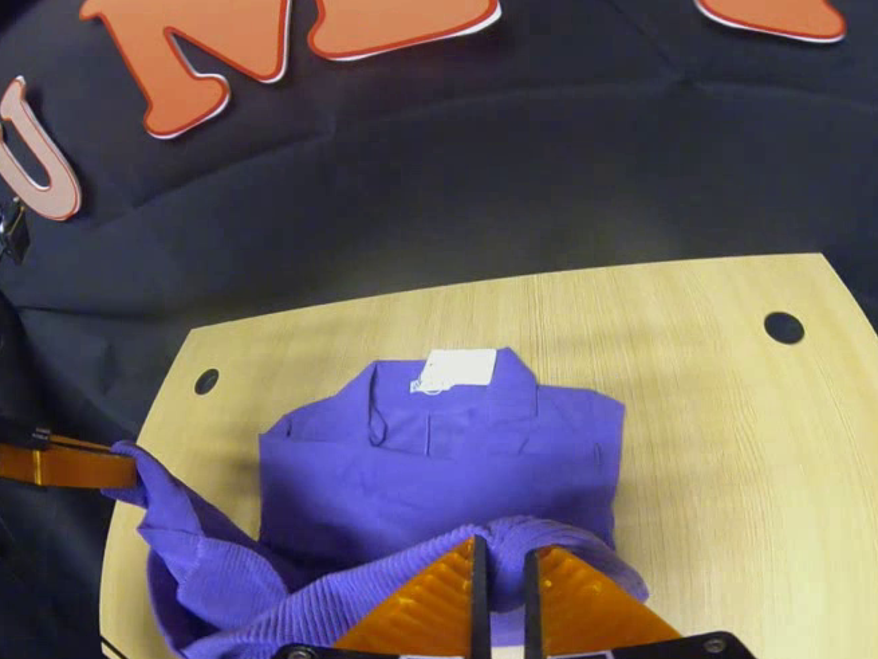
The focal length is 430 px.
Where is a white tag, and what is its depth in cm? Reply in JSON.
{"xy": [460, 368], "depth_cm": 48.7}
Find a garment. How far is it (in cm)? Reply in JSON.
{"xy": [406, 471], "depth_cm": 40.3}
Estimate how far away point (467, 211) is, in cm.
44.4
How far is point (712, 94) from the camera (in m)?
0.270
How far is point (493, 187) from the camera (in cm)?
40.7
